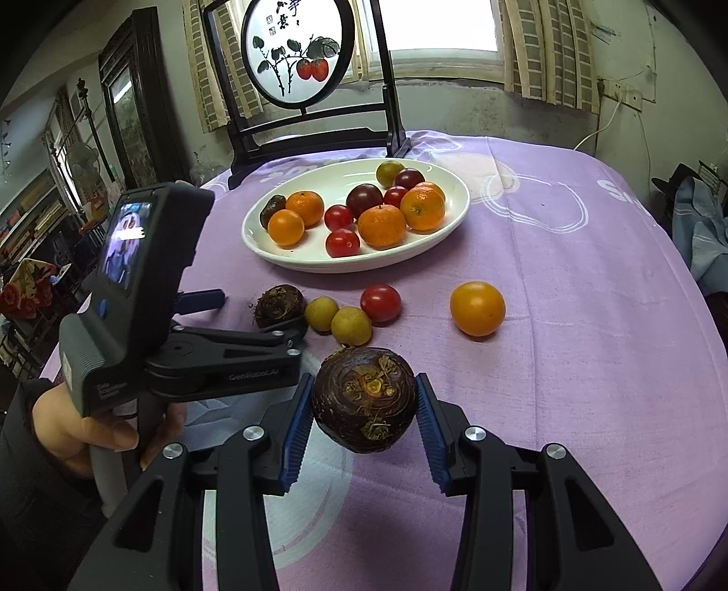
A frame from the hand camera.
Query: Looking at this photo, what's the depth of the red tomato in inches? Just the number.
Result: 7.8
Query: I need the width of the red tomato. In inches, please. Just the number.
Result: 1.1
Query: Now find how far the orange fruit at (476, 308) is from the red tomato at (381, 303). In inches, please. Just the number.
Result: 2.6
